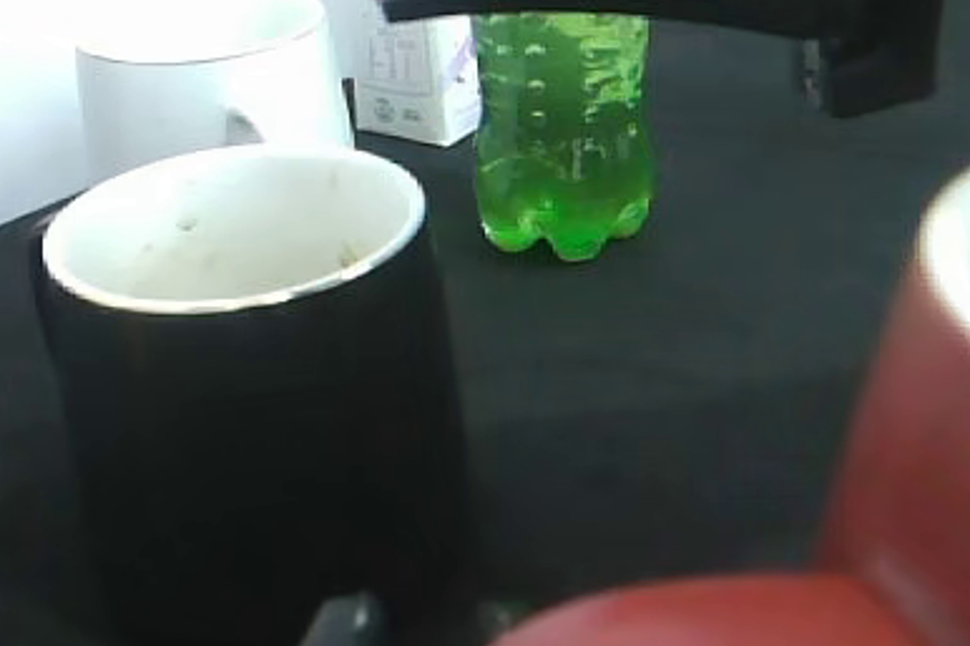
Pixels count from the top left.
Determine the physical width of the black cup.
7.8 cm

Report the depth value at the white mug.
35.8 cm

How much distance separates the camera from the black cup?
23.0 cm

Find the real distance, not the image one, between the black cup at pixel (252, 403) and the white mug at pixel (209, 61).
16.2 cm

